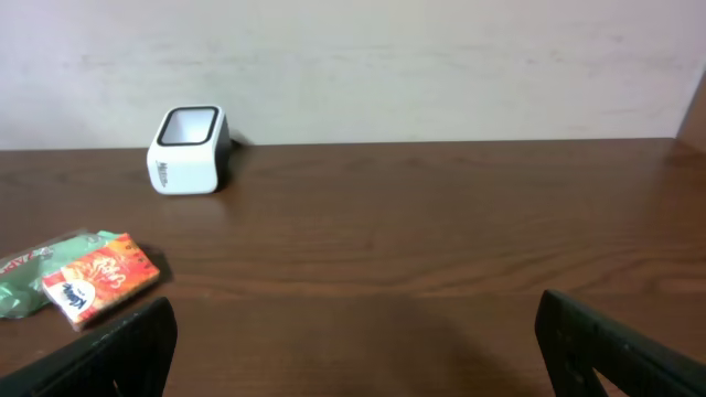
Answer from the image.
How far do I need to slide sideways to line up with the orange box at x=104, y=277? -> Should be 0.209 m to the left.
How far must the end effector move forward until its tips are level with the orange box? -> Close to 0.171 m.
